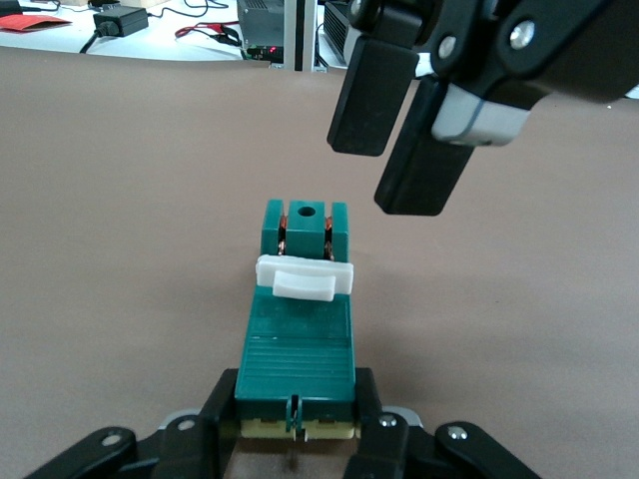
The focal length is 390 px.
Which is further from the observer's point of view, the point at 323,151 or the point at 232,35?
the point at 232,35

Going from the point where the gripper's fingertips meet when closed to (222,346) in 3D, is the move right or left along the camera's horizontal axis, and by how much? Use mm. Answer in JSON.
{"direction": "left", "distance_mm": 37}

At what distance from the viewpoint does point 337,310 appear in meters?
0.162

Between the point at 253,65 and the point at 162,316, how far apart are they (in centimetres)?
44.8

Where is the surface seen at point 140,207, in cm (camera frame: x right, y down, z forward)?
(-12.3, -2.5, 26.1)

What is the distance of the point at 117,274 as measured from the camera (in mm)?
211

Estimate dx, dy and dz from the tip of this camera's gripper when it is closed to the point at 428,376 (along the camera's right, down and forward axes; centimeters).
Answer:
(5.9, -0.2, 1.1)

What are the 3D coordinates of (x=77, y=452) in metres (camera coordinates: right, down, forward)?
(-0.065, 0.055, 0.102)

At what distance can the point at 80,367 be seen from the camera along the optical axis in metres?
0.166

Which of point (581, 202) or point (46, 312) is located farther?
point (581, 202)

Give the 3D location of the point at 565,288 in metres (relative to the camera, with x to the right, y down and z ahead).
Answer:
(0.144, 0.027, 0.228)

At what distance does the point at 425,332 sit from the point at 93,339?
0.159 m

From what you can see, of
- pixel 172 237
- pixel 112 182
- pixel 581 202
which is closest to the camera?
pixel 172 237

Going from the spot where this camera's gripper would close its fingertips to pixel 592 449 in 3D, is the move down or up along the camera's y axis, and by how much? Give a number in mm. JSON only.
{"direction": "down", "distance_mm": 21}

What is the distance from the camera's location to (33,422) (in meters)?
0.147

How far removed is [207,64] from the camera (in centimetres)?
52.7

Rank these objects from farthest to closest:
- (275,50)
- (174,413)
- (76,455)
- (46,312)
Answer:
(275,50) > (46,312) > (174,413) > (76,455)

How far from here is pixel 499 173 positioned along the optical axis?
0.341m

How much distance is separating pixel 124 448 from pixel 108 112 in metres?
0.370

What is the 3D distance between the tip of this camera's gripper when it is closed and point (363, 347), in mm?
39

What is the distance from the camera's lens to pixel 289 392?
133mm

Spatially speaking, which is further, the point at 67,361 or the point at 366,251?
the point at 366,251

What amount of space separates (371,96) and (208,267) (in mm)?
131

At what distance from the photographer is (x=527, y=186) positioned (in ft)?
1.070

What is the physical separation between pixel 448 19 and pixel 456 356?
0.144 metres

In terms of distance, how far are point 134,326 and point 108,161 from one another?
0.179 metres

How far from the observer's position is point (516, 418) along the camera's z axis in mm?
162
